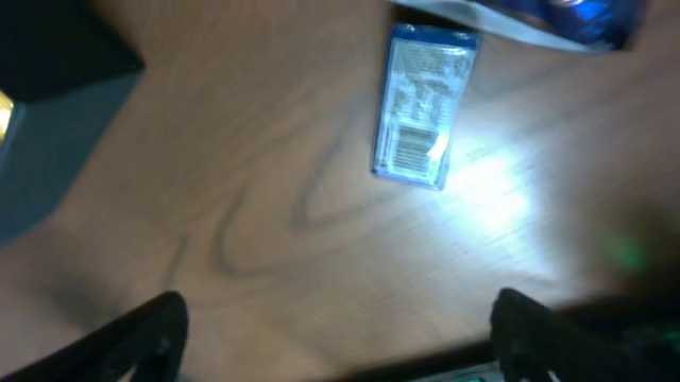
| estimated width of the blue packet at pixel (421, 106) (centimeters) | 3 |
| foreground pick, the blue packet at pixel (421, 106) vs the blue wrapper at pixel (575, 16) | blue wrapper |
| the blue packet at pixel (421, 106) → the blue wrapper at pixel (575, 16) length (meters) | 0.07 |
